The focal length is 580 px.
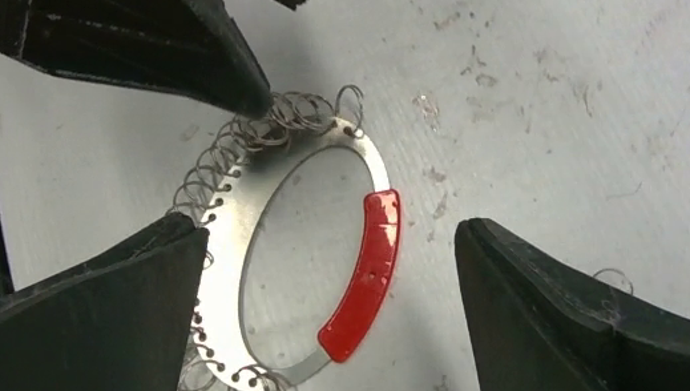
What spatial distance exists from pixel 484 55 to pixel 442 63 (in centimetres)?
2.2

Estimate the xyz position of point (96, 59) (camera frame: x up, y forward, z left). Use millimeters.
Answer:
(42, 175, 77)

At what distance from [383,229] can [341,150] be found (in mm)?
45

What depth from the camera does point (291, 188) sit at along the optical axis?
28.5 centimetres

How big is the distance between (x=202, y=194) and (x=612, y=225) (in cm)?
19.6

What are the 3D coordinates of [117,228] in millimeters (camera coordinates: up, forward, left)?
(-16, 290, 114)

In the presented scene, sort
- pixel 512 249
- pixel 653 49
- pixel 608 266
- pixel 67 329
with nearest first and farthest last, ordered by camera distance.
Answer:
pixel 67 329 < pixel 512 249 < pixel 608 266 < pixel 653 49

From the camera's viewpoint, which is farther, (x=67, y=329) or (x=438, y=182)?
(x=438, y=182)

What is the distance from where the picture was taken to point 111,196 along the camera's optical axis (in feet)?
0.96

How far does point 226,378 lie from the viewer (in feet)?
0.88

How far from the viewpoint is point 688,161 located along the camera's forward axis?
0.27 metres

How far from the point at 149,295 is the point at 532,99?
226mm

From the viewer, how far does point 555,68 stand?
0.29 m

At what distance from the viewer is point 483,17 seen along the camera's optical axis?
0.30m

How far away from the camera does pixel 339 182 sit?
283 millimetres

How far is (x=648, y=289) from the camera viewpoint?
10.16 inches

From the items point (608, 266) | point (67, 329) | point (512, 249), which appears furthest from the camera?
point (608, 266)

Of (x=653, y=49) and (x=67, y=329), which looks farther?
(x=653, y=49)

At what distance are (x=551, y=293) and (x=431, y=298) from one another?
17.9 centimetres

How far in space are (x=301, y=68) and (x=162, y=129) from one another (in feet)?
0.26

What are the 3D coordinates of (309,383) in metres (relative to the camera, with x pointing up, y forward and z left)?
(-0.083, 0.263, 0.016)

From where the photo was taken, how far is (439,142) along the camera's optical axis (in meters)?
0.28

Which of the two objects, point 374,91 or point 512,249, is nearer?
point 512,249
